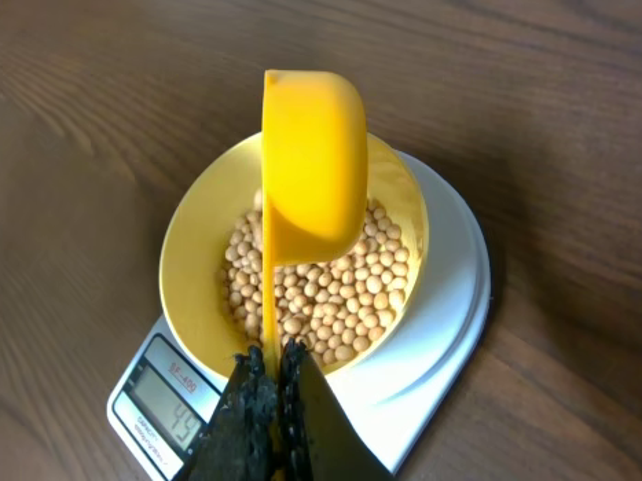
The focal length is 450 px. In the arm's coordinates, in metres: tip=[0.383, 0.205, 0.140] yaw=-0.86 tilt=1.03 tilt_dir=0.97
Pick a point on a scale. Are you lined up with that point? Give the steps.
Scale: at (391, 390)
Spot straight below the gripper: (373, 449)
Error right in the picture ≈ 0.012 m
Error up in the picture ≈ 0.021 m
Picture right, in the arm's axes = (cos(yaw), sin(yaw)) = (cos(-0.86), sin(-0.86)) = (0.652, -0.758)
Picture up, in the arm's axes = (-sin(yaw), cos(yaw)) = (0.758, 0.652)
Move = error right × picture right + error up × picture up = 0.012 × (0.652, -0.758) + 0.021 × (0.758, 0.652) = (0.024, 0.005) m
New position = tip + move = (0.383, 0.205) + (0.024, 0.005) = (0.407, 0.210) m
Length of the move = √(0.024² + 0.005²) = 0.025 m
Lined up (within 0.02 m)? 0.025 ≥ 0.02, so no
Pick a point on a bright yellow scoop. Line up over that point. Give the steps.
Bright yellow scoop: at (314, 157)
Spot straight below the gripper: (373, 449)
Error right in the picture ≈ 0.016 m (measured parallel to the ground, though from here the point appears left of the landing spot)
Error up in the picture ≈ 0.054 m
Picture right, in the arm's axes = (cos(yaw), sin(yaw)) = (cos(-0.86), sin(-0.86)) = (0.652, -0.758)
Picture up, in the arm's axes = (-sin(yaw), cos(yaw)) = (0.758, 0.652)
Move = error right × picture right + error up × picture up = 0.016 × (0.652, -0.758) + 0.054 × (0.758, 0.652) = (0.051, 0.023) m
New position = tip + move = (0.383, 0.205) + (0.051, 0.023) = (0.434, 0.228) m
Length of the move = √(0.051² + 0.023²) = 0.056 m
Lined up before the move (within 0.02 m)? 0.056 ≥ 0.02, so no
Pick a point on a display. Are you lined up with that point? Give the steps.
Display: at (167, 411)
Spot straight below the gripper: (373, 449)
Error right in the picture ≈ -0.114 m
Error up in the picture ≈ 0.023 m
Picture right, in the arm's axes = (cos(yaw), sin(yaw)) = (cos(-0.86), sin(-0.86)) = (0.652, -0.758)
Picture up, in the arm's axes = (-sin(yaw), cos(yaw)) = (0.758, 0.652)
Move = error right × picture right + error up × picture up = -0.114 × (0.652, -0.758) + 0.023 × (0.758, 0.652) = (-0.057, 0.101) m
New position = tip + move = (0.383, 0.205) + (-0.057, 0.101) = (0.326, 0.306) m
Length of the move = √((-0.057)² + 0.101²) = 0.116 m
Lined up (within 0.02 m)? 0.116 ≥ 0.02, so no
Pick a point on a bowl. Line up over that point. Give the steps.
Bowl: at (216, 201)
Spot straight below the gripper: (373, 449)
Error right in the picture ≈ -0.056 m
Error up in the picture ≈ 0.110 m
Picture right, in the arm's axes = (cos(yaw), sin(yaw)) = (cos(-0.86), sin(-0.86)) = (0.652, -0.758)
Picture up, in the arm's axes = (-sin(yaw), cos(yaw)) = (0.758, 0.652)
Move = error right × picture right + error up × picture up = -0.056 × (0.652, -0.758) + 0.110 × (0.758, 0.652) = (0.047, 0.114) m
New position = tip + move = (0.383, 0.205) + (0.047, 0.114) = (0.430, 0.319) m
Length of the move = √(0.047² + 0.114²) = 0.123 m
Lined up before the move (within 0.02 m)? 0.123 ≥ 0.02, so no
